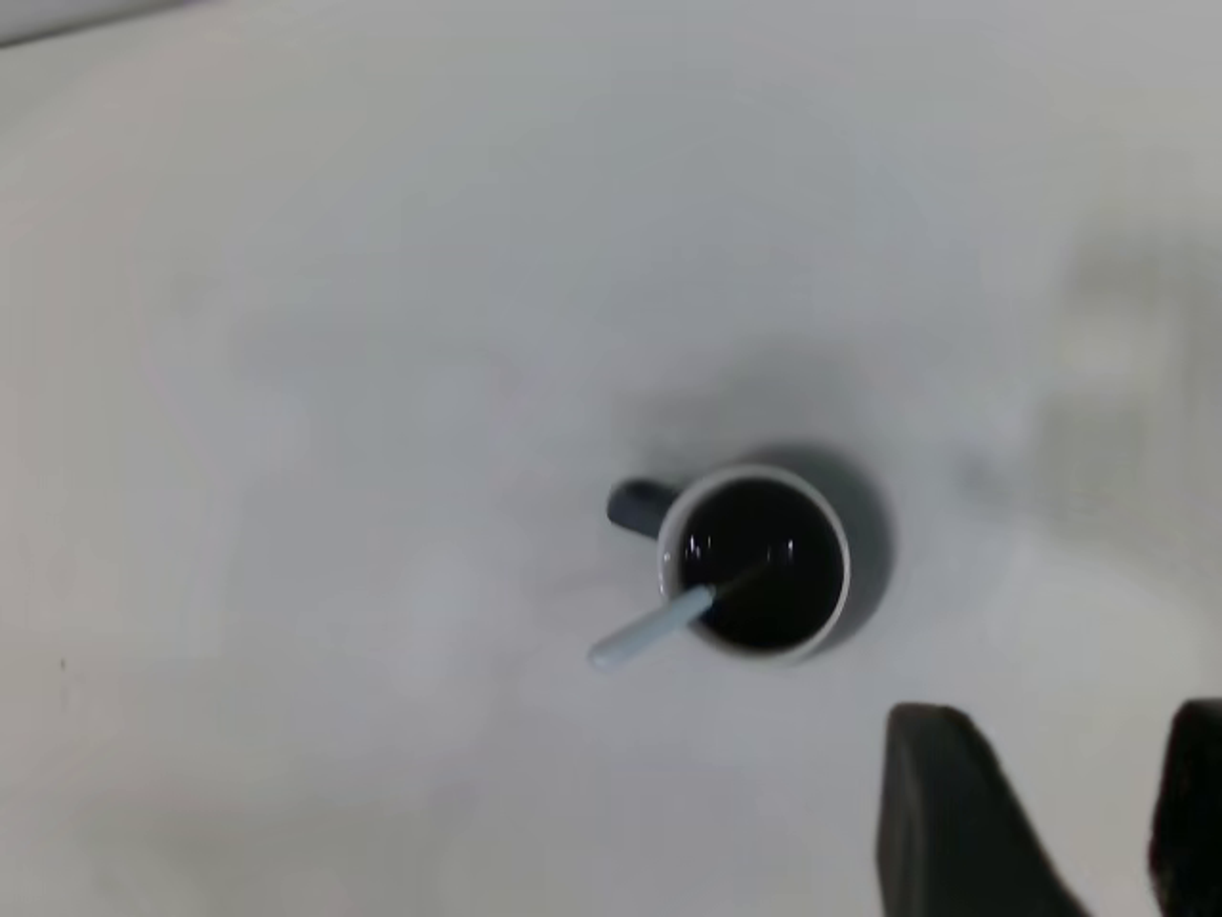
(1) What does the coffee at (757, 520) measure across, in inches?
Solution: Best guess: 2.7 in.
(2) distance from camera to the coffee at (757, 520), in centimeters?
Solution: 50.0 cm or so.
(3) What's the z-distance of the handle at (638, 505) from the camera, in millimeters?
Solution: Approximately 543 mm.
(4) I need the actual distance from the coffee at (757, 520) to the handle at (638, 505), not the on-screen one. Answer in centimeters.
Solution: About 6.6 cm, straight-line.
